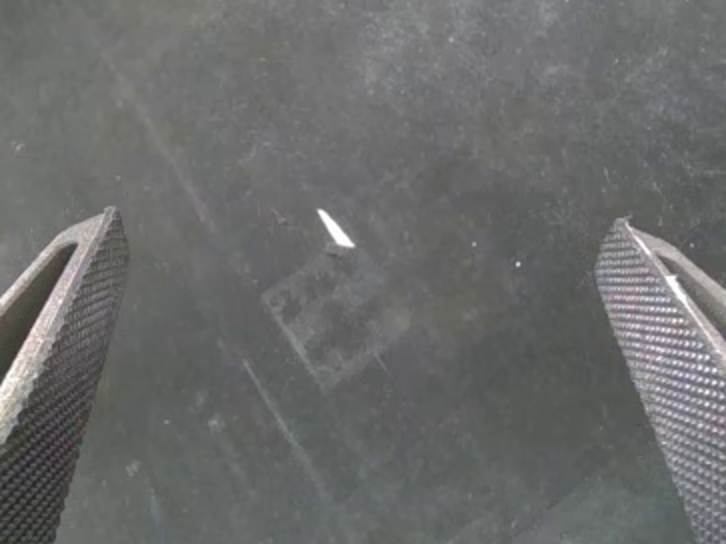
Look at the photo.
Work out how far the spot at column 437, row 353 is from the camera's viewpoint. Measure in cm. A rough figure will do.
About 25 cm from the camera.
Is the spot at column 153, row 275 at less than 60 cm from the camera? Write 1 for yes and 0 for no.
1
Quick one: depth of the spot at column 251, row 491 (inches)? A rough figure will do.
About 10 in from the camera.
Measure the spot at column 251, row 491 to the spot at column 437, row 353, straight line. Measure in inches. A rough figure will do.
4 in or so.
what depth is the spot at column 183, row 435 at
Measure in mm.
That's 271 mm.
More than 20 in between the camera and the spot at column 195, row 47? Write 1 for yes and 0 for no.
0
